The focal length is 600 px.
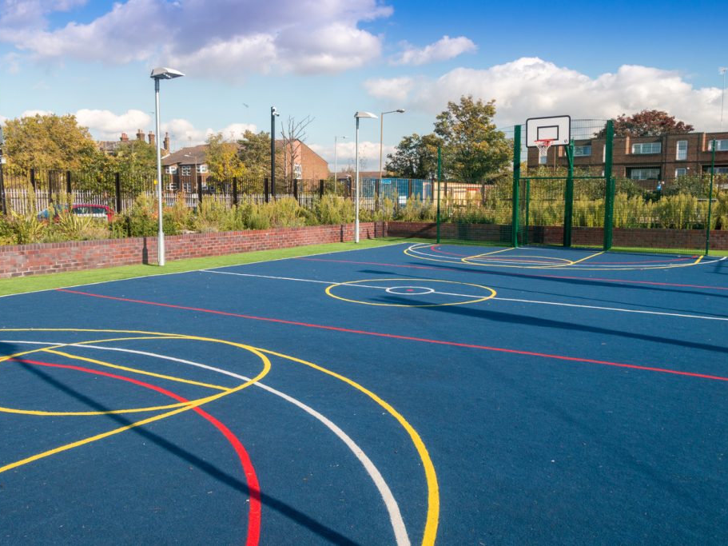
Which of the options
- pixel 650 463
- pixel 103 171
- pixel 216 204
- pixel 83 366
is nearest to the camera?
pixel 650 463

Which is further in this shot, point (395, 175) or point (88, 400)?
point (395, 175)

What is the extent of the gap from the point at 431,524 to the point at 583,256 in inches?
716

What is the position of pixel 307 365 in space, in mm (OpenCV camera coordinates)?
(-686, 1120, 7233)

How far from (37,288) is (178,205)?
8816mm

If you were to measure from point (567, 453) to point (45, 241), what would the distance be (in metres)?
15.5

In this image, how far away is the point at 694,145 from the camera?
5715 cm

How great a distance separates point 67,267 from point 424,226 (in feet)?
51.6

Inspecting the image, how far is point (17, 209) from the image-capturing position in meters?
17.2

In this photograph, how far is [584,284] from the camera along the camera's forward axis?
546 inches

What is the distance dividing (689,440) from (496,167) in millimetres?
50557

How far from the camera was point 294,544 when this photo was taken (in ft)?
11.7

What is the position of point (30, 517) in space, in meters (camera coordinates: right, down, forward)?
(-2.14, 1.57, 3.83)

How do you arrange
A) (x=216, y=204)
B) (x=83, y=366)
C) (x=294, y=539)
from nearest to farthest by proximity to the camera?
(x=294, y=539)
(x=83, y=366)
(x=216, y=204)

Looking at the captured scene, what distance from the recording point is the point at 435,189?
117ft

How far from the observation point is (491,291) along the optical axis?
1292 centimetres

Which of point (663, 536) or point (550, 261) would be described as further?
point (550, 261)

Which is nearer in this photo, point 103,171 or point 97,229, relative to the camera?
point 97,229

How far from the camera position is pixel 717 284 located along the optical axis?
45.0 feet

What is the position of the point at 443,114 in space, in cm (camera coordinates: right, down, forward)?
(748, -1498, 5672)

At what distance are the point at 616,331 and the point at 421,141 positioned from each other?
51.5 m

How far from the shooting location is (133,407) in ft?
19.0

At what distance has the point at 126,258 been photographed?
56.5ft
